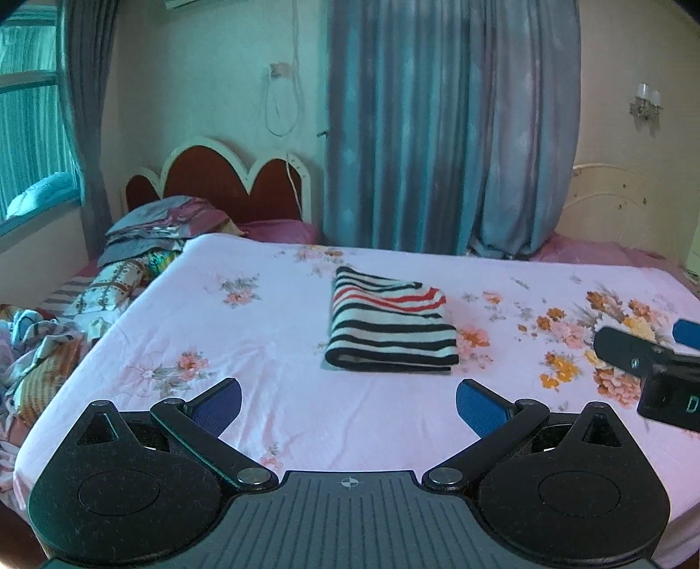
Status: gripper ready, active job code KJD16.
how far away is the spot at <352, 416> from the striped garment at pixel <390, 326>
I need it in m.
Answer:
approx. 0.183 m
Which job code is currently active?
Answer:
KJD16
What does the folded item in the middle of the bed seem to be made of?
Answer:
Knitted or woven fabric
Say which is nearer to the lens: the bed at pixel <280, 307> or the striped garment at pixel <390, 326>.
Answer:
the striped garment
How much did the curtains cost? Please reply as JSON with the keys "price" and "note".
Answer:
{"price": null, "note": "The photo doesn't show what the curtains cost."}
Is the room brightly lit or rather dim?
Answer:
Rather dim
